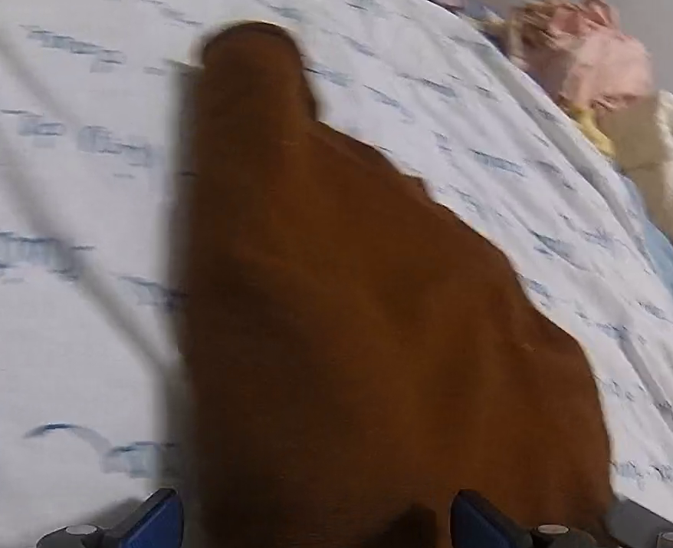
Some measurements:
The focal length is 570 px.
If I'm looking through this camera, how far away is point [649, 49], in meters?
The camera is 1.738 meters from point [649, 49].
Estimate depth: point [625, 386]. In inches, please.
The camera is 15.9 inches from point [625, 386].
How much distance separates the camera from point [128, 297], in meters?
Roughly 0.180 meters from the viewpoint.
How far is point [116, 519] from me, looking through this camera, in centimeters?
About 13.8 centimeters.
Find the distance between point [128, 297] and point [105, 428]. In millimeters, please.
Best guess: 46 millimeters.
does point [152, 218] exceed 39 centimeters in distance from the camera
no
